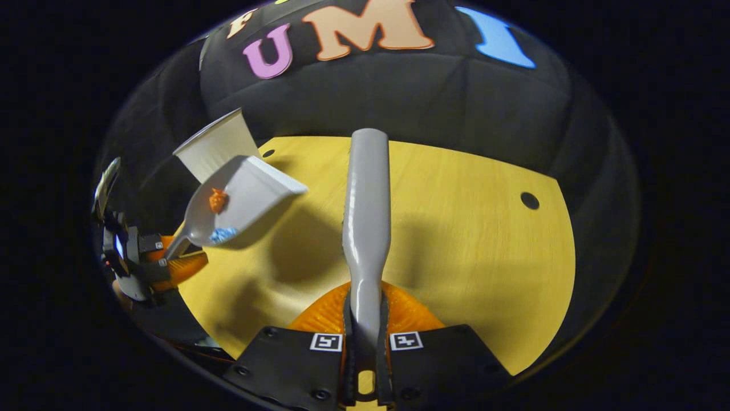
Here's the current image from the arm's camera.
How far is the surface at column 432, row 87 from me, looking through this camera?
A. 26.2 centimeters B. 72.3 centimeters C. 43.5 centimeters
A. 26.2 centimeters
